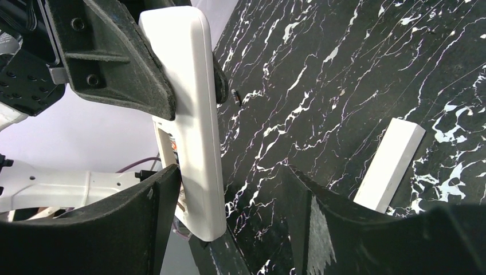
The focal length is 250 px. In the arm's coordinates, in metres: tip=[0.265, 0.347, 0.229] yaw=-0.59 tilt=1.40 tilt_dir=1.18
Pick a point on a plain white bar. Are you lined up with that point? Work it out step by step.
Plain white bar: at (404, 134)
Spot straight below the gripper: (230, 169)
Gap right in the image ≈ 0.050 m
Gap up in the image ≈ 0.060 m
Image right, in the arm's axes = (cos(yaw), sin(yaw)) = (cos(-0.59), sin(-0.59)) = (0.831, -0.556)
Image up, in the arm's axes = (-sin(yaw), cos(yaw)) = (0.556, 0.831)
Move = gap right · image right + gap up · image up = 0.050 · (0.831, -0.556) + 0.060 · (0.556, 0.831) = (0.075, 0.022) m
Goal = tip + move = (0.265, 0.347) + (0.075, 0.022) = (0.340, 0.369) m
Length of the move = √(0.075² + 0.022²) = 0.078 m
Lined up (within 0.02 m)? 0.078 ≥ 0.02, so no
